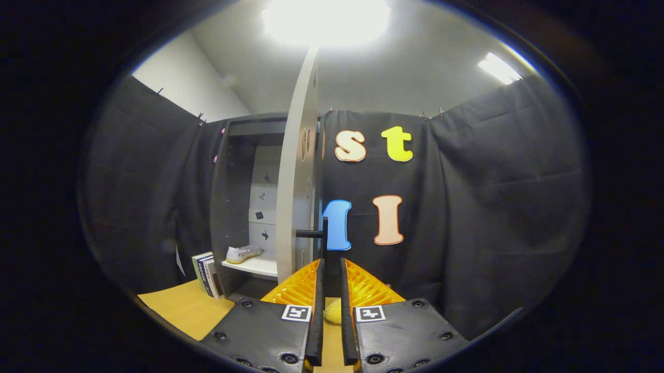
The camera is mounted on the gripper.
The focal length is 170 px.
1. How far is the shoe cabinet near (236, 207) from the white shoe near (243, 254) in mm? Number only.
231
2. Compute the depth of the point at (231, 299) in camera coordinates. Give it in mm. Number only.
442
3. What is the distance between the camera and the shoe cabinet near (236, 207) in mm? Number only.
636
4. Which object, the white shoe near (243, 254) or the point at (336, 98), has more distance to the camera?
point at (336, 98)
5. please estimate depth for the point at (434, 281)
Give it in mm. Number only.
692
6. Estimate the distance from the camera to the point at (441, 209). Give it in mm. Number only.
787
7. Estimate the true distance between the point at (434, 281) and the point at (231, 299). Give it in mm. Number only.
984
8. How far does the point at (198, 178) lie from the point of view of this shot in mm? Number only.
853
